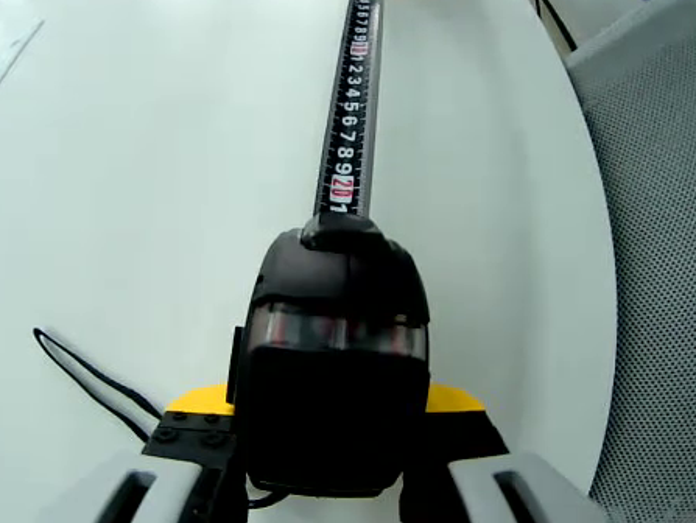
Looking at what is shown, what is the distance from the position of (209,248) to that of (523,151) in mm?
192

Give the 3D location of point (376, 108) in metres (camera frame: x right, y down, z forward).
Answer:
(0.016, -0.084, 0.166)

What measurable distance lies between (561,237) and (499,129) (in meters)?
0.08

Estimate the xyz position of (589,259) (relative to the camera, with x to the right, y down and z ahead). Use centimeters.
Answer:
(15.4, 0.2, 16.7)

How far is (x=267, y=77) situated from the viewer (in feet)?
0.56

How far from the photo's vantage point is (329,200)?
5.76 inches

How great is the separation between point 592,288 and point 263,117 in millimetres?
222

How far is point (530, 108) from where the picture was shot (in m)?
0.19

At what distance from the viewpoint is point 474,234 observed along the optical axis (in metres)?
0.16

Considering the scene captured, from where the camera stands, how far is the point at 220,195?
151 mm

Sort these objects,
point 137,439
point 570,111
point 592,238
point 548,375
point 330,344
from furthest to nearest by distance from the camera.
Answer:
point 570,111 > point 592,238 > point 548,375 > point 137,439 > point 330,344

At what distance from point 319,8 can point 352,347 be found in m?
0.24

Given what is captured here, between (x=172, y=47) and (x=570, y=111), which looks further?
(x=570, y=111)

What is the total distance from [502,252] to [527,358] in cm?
5.9

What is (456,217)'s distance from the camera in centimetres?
16.2

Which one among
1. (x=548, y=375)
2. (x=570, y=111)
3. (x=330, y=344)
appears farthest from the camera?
(x=570, y=111)

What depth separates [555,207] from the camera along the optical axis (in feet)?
0.56

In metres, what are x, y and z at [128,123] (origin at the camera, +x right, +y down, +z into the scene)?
(-0.135, -0.082, 0.155)

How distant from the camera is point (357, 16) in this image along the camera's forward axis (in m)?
0.18

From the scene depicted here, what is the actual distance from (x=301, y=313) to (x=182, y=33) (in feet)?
0.78

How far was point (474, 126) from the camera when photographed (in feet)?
0.58

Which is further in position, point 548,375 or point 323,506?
point 548,375
